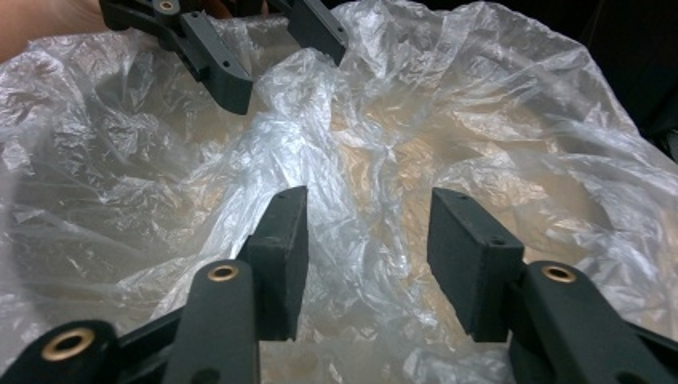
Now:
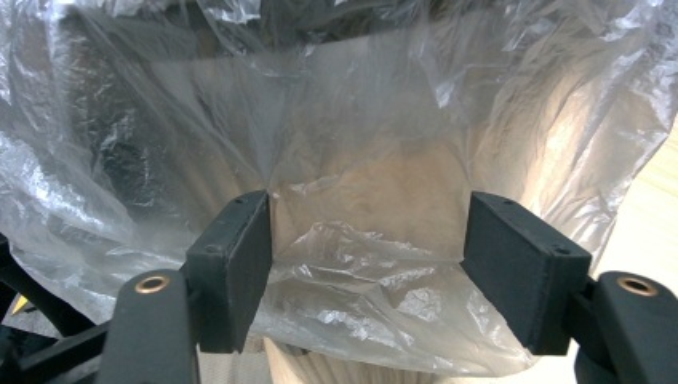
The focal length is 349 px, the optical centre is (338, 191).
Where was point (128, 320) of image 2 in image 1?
on the gripper
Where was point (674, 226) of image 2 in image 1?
hidden
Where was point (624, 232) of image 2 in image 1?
hidden
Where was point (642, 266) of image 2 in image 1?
hidden
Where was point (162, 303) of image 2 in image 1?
on the gripper
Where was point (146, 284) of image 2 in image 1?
on the gripper
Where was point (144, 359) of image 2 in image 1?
on the gripper
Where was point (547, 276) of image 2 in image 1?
on the gripper
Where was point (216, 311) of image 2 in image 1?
on the gripper
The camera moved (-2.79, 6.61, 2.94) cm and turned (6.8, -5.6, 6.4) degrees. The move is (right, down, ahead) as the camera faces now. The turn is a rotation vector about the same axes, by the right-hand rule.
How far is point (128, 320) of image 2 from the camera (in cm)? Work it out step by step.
Match in image 1: it moves with the camera, so can't triangulate
Estimated depth ≈ 5.7 cm
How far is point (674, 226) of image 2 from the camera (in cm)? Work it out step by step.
Match in image 1: hidden, so can't triangulate
Estimated depth ≈ 31.2 cm
